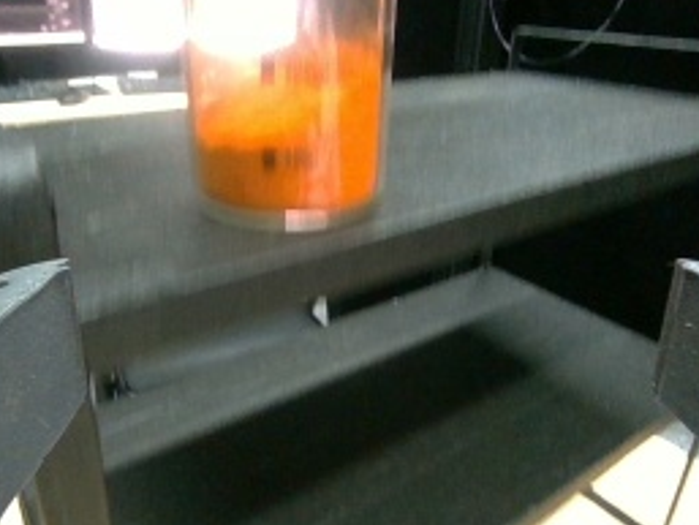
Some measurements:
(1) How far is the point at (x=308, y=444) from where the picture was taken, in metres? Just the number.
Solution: 0.310
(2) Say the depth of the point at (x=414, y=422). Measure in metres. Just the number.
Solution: 0.325
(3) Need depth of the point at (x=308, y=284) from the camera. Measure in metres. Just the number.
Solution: 0.148
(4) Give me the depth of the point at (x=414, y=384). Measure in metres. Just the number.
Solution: 0.358
